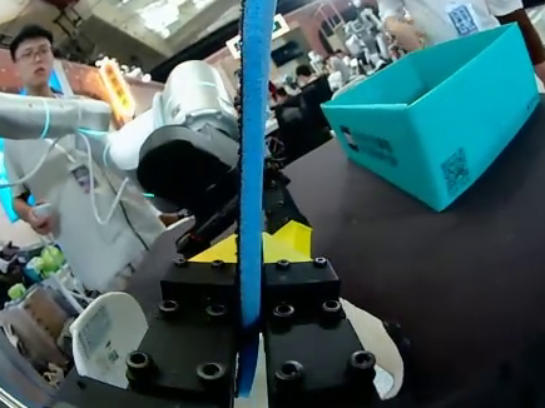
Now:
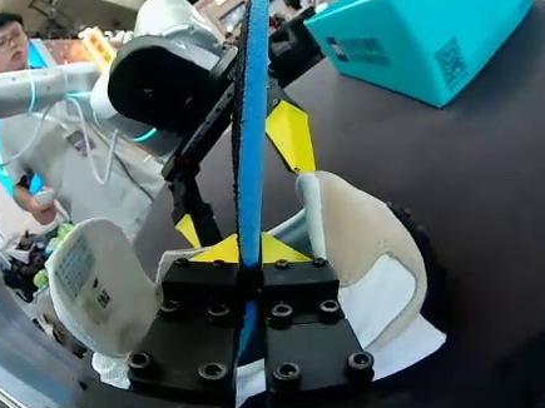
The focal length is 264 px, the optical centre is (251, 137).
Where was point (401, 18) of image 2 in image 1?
[416, 131]
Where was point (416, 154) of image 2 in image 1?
[410, 256]
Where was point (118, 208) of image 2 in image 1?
[109, 247]
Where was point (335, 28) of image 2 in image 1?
[350, 120]
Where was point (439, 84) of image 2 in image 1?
[441, 190]
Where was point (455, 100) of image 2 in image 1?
[453, 205]
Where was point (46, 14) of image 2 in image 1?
[69, 33]
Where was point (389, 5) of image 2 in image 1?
[405, 118]
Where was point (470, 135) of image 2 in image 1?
[461, 242]
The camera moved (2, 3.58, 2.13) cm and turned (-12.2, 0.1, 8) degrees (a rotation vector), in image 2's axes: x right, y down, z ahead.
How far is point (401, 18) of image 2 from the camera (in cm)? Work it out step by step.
Same point in image 1: (416, 131)
Lens distortion: too large to triangulate
Estimated depth ≈ 20.8 cm
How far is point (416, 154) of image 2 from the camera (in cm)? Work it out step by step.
Same point in image 1: (410, 256)
Lens distortion: too large to triangulate
Estimated depth ≈ 22.4 cm
